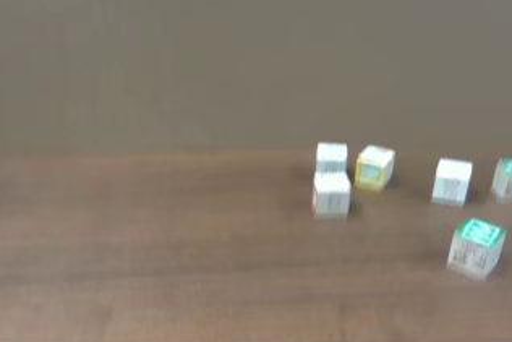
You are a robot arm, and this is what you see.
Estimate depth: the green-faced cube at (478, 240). approx. 394 millimetres
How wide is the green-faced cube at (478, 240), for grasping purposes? approx. 37 millimetres
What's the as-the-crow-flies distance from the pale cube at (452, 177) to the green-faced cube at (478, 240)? approx. 112 millimetres
